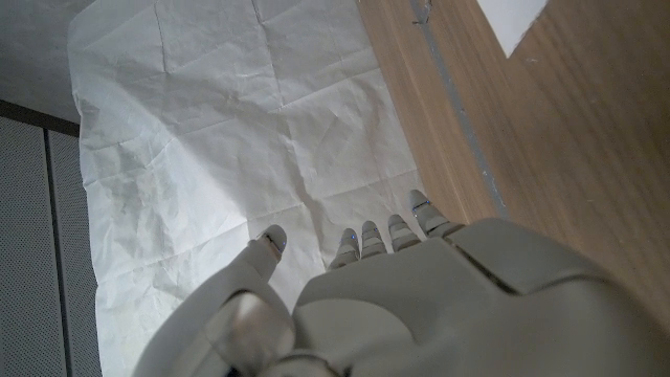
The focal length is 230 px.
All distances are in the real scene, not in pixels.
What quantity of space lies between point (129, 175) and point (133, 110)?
164 millimetres

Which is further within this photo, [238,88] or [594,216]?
[238,88]

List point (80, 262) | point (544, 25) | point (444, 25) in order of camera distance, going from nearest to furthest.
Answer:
point (544, 25) → point (444, 25) → point (80, 262)

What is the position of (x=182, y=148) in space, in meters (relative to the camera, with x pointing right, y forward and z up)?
(-0.341, 0.540, 0.099)

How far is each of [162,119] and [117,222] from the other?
258 millimetres

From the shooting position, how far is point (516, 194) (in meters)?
0.193

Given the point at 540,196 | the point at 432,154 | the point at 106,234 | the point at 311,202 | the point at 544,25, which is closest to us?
the point at 544,25

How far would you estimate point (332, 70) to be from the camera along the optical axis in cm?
55.4

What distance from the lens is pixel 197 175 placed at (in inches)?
20.41

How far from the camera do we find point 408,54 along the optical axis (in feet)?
1.096

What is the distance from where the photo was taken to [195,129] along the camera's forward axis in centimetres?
55.1

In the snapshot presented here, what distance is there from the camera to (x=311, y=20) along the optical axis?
0.596m

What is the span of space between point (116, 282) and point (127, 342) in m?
0.129

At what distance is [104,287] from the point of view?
55.5 cm

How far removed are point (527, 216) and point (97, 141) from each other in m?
0.941

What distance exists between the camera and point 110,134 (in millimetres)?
653

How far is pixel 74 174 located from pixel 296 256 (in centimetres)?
131.4

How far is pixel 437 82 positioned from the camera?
27.1cm

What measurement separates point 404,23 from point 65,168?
155.5 cm

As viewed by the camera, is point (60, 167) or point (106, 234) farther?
point (60, 167)

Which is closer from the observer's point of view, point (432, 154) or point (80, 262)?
point (432, 154)

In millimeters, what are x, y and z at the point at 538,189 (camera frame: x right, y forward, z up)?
(150, 167, 4)

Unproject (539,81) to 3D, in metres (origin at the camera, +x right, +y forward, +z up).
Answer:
(0.125, 0.138, 0.062)
